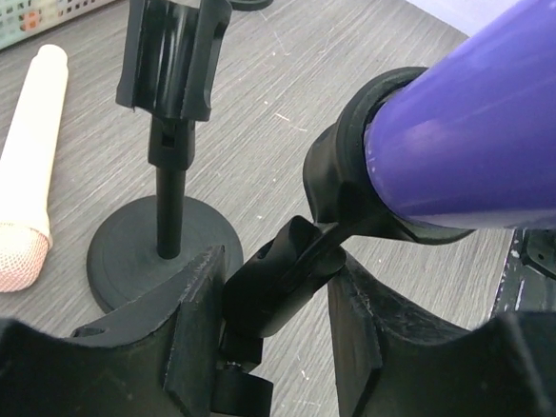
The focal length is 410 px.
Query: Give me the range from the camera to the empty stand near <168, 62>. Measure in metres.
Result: approx. 0.154 m
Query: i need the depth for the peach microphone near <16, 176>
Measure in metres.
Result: approx. 0.286 m
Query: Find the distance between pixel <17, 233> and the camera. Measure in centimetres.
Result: approx. 25.5 cm
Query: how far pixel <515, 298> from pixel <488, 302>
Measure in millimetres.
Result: approx. 31 mm
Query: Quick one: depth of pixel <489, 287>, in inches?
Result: approx. 14.7 in
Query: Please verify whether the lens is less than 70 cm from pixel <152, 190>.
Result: yes
